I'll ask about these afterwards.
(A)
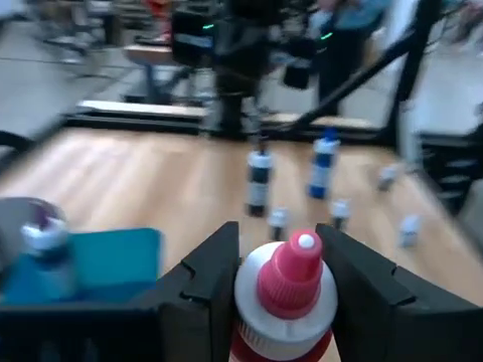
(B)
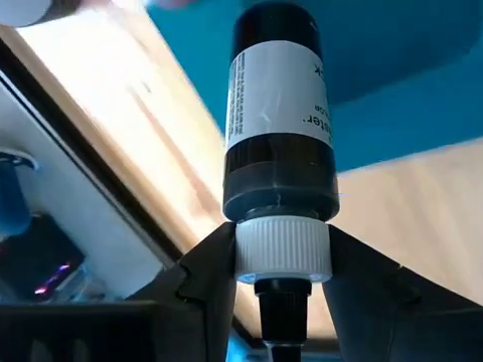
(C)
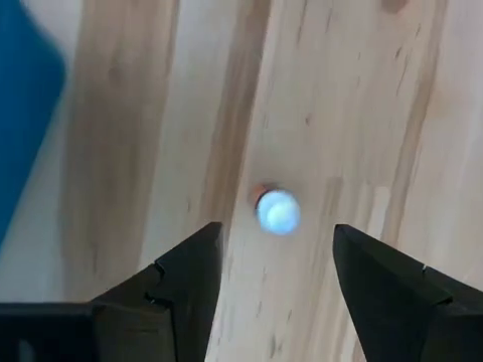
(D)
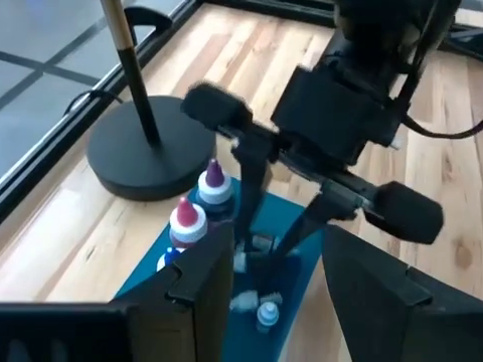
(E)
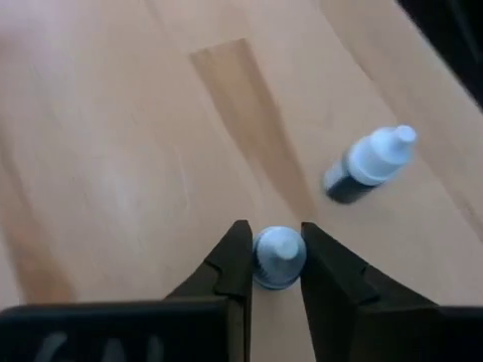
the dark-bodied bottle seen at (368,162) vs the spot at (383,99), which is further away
the spot at (383,99)
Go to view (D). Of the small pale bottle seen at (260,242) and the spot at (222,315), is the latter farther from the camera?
nope
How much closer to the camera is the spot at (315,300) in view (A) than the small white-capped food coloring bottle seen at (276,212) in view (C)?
53 mm
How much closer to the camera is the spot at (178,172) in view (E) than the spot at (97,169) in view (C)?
27 mm
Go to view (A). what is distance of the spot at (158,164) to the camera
615 mm
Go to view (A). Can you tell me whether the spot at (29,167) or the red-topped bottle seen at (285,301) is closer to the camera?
the red-topped bottle seen at (285,301)
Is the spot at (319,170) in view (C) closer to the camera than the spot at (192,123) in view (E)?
nope
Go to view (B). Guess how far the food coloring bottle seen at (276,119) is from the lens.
91 mm
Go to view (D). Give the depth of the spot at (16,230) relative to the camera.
347 mm
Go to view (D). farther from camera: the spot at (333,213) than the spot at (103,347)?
yep
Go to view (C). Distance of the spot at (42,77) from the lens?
141 mm
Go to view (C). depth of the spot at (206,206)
170 mm
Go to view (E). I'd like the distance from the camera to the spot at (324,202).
138 mm
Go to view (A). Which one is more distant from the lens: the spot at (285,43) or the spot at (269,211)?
the spot at (269,211)
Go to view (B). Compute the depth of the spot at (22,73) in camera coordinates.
292 mm
